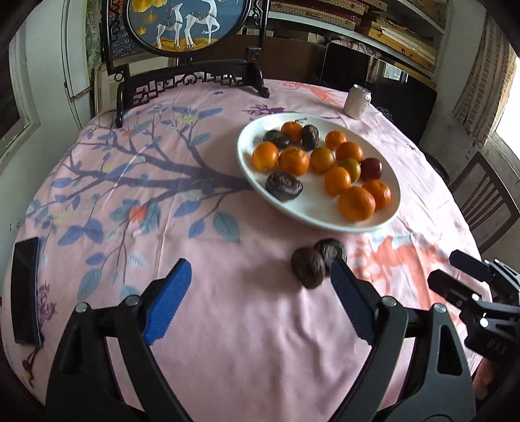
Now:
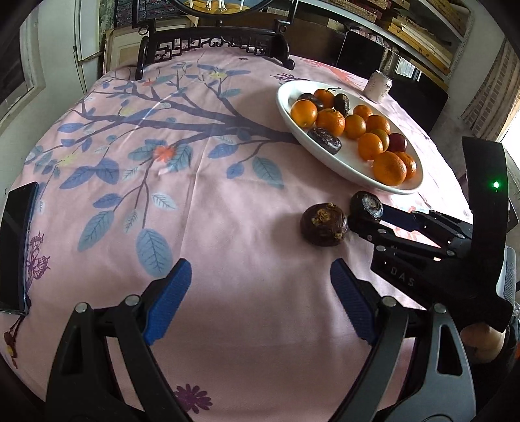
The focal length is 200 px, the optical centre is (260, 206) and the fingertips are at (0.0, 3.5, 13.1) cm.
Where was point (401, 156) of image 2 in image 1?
[372, 187]
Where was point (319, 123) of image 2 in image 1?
[282, 165]
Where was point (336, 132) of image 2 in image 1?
[298, 172]
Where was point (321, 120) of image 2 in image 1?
[283, 162]
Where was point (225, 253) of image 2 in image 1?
[188, 305]
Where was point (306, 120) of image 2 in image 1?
[266, 165]
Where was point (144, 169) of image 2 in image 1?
[122, 231]
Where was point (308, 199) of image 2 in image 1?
[264, 251]
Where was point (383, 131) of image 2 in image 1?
[353, 160]
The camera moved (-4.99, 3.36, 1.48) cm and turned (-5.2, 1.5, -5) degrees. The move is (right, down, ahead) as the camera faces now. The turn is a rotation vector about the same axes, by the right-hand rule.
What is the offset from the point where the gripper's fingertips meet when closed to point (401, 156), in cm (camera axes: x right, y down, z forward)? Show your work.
In image 1: (372, 187)
Lens distortion: too large to triangulate
Depth by eye ≈ 21.8 cm
Right of the camera ≈ 19.5 cm
Down from the camera ≈ -6.7 cm
Offset = (right, down, depth) − fingertips = (19.5, -6.7, 21.8) − (0.0, 3.5, 13.1) = (19.5, -10.2, 8.7) cm
If I closed now, would that point be between the fingertips? no
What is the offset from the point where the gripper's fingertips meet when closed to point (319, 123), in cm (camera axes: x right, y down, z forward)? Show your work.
In image 1: (282, 165)
Lens distortion: too large to triangulate
Depth by eye ≈ 23.3 cm
Right of the camera ≈ 7.7 cm
Down from the camera ≈ -10.5 cm
Offset = (right, down, depth) − fingertips = (7.7, -10.5, 23.3) − (0.0, 3.5, 13.1) = (7.7, -14.0, 10.2) cm
If I closed now, would that point be between the fingertips? no
